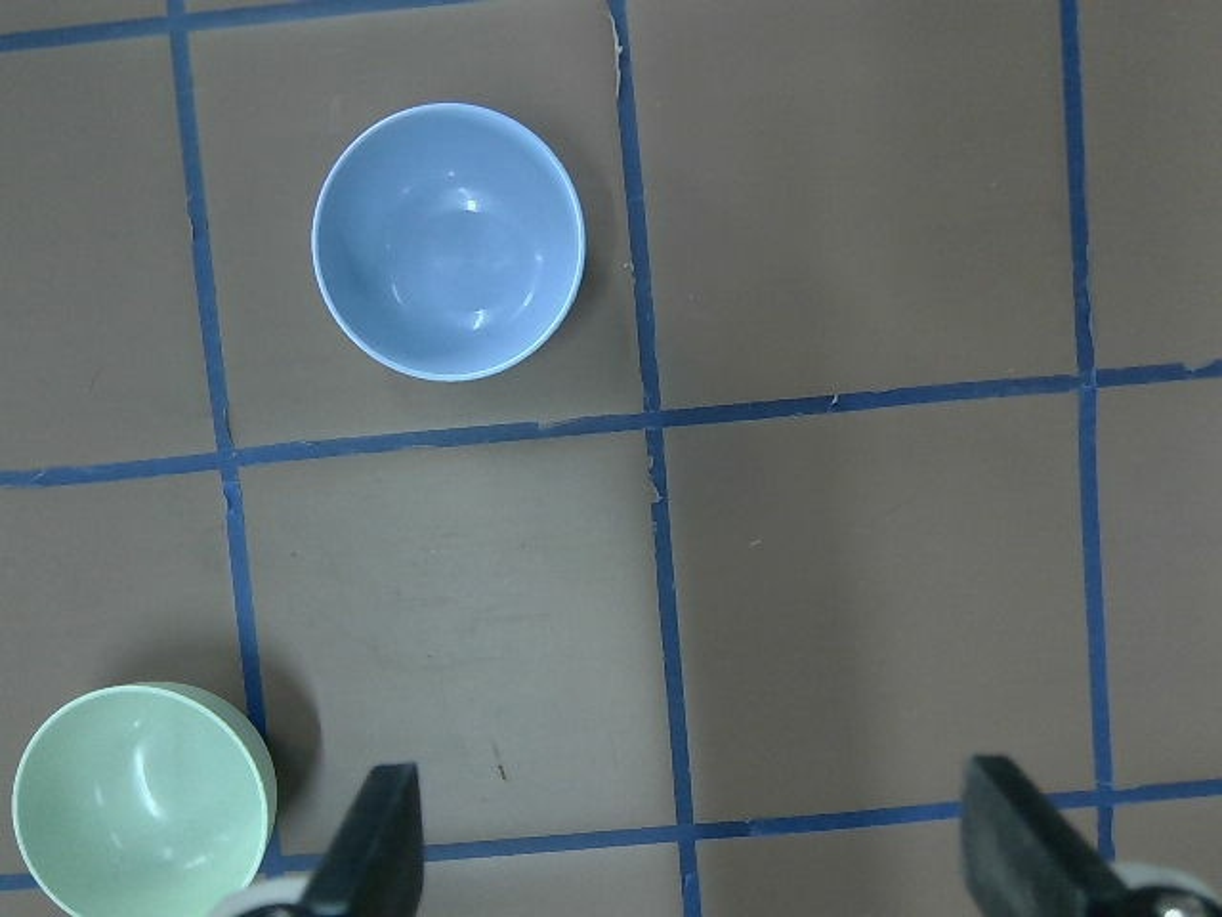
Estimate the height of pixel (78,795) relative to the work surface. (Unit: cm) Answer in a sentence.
Its height is 2.7 centimetres.

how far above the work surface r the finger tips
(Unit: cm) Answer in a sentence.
I'd estimate 34.2 centimetres.

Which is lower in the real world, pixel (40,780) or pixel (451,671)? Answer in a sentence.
It's pixel (451,671).

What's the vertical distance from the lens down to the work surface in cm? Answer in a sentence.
The camera is at 49.8 centimetres.

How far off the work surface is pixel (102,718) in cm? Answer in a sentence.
Its height is 3.3 centimetres.

